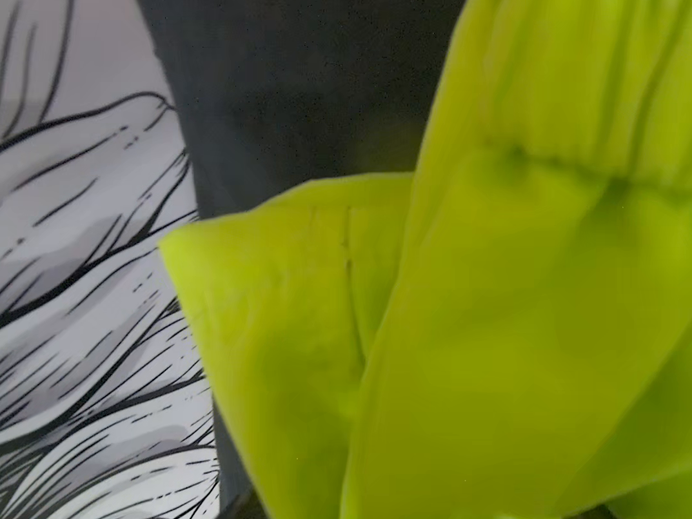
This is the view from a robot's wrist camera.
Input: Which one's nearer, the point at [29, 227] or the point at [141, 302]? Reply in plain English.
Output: The point at [29, 227] and the point at [141, 302] differ in depth, and the closer of them is the point at [29, 227].
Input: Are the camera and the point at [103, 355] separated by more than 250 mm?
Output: No.
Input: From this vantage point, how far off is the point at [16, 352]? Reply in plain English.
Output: The distance between the lens and the point at [16, 352] is 150 mm.
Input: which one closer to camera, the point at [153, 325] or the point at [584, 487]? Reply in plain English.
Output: In the comparison between the point at [153, 325] and the point at [584, 487], the closer to the camera is the point at [584, 487].
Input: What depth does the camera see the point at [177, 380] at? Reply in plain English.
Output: The distance from the camera to the point at [177, 380] is 209 mm.
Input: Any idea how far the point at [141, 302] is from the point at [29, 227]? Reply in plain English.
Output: The point at [141, 302] and the point at [29, 227] are 48 mm apart.
